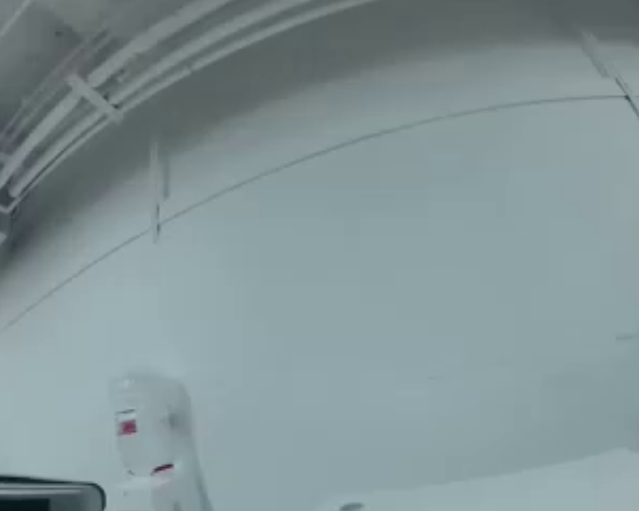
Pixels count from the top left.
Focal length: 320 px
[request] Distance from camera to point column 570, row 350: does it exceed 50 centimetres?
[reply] Yes
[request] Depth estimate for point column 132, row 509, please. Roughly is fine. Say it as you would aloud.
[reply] Ninety-three centimetres
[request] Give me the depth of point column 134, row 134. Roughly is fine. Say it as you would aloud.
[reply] Two hundred twenty centimetres
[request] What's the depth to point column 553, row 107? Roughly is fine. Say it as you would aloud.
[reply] One hundred twenty-seven centimetres
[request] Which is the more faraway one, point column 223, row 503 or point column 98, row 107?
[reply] Point column 98, row 107
